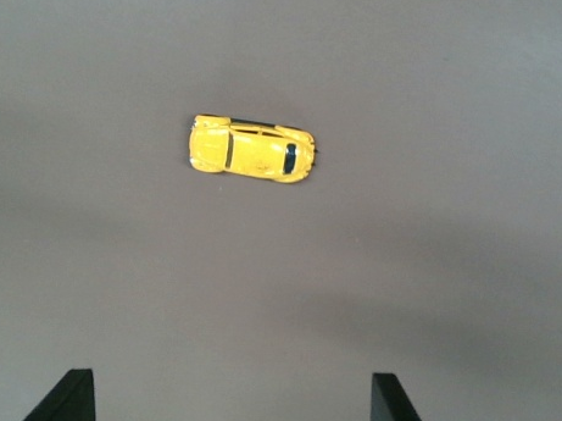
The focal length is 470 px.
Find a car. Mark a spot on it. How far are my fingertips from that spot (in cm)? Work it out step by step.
Where the fingertips would meet: at (236, 382), depth ≈ 16.4 cm
Car: at (250, 149), depth ≈ 38.4 cm
Forward = object depth − fingertip depth = 38.4 − 16.4 = 22.0 cm
Right of the fingertips ≈ -0.3 cm
Down from the fingertips ≈ -10.9 cm
Straight-line distance = √(forward² + right² + down²) = √(22.0² + (-0.3)² + (-10.9)²) = 24.6 cm
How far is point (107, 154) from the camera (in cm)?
42.4
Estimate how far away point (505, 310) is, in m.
0.443
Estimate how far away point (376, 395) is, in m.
0.142
